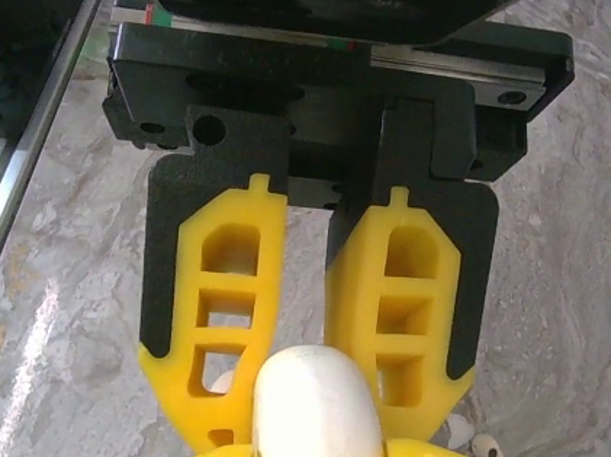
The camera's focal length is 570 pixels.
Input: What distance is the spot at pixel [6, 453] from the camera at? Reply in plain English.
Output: The spot at pixel [6, 453] sits 11.6 inches from the camera.
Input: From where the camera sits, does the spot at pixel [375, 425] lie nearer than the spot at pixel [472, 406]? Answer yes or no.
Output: yes
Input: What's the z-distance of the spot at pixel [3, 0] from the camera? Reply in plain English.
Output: From where the picture was taken, the spot at pixel [3, 0] is about 15.6 inches away.
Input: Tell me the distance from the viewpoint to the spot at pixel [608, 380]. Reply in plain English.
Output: The spot at pixel [608, 380] is at a depth of 14.5 inches.
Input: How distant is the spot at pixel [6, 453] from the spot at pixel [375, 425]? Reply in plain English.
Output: As the crow flies, the spot at pixel [375, 425] to the spot at pixel [6, 453] is 11.1 inches.
